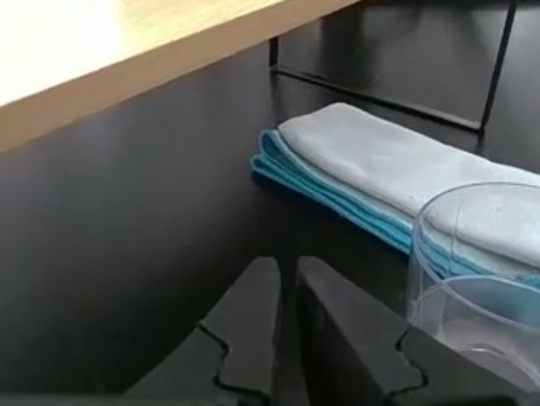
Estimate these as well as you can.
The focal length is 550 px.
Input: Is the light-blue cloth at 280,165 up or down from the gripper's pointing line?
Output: Shift down.
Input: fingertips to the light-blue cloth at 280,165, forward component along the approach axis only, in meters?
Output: About 0.243 m, forward only.
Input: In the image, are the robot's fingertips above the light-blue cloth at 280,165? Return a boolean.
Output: False.
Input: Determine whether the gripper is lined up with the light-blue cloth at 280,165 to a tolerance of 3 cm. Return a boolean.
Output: false
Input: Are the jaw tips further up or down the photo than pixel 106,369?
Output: The jaw tips are further up in the photo.
